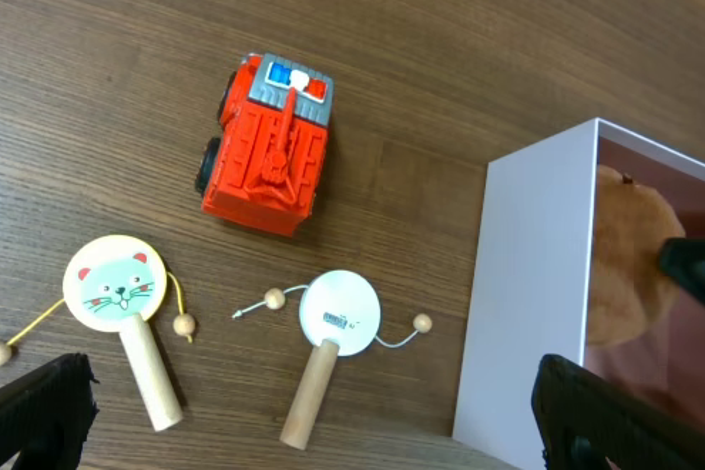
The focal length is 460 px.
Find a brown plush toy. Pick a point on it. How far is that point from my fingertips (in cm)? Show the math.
Where the fingertips would meet: at (311, 377), depth: about 9.5 cm
Brown plush toy: at (635, 221), depth: about 26.0 cm
Forward = object depth - fingertip depth = 26.0 - 9.5 = 16.5 cm
Right of the fingertips: about 18.2 cm
Down from the fingertips: about -3.0 cm
Total distance = sqrt(forward^2 + right^2 + down^2) = sqrt(16.5^2 + 18.2^2 + (-3.0)^2) = 24.7 cm
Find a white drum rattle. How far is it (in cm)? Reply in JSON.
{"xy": [338, 306], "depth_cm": 27.2}
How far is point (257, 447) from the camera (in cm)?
25.3
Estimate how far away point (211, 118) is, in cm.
27.9
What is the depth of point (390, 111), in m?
0.321
